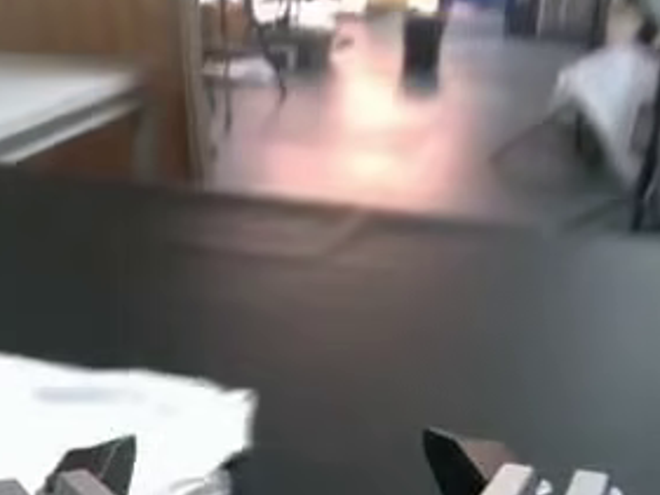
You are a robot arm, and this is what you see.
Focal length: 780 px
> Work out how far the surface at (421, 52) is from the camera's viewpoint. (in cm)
523 centimetres
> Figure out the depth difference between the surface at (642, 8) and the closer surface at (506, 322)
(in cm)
310 centimetres
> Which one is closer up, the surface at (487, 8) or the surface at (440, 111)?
the surface at (440, 111)
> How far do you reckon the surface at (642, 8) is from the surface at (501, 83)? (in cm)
127 centimetres
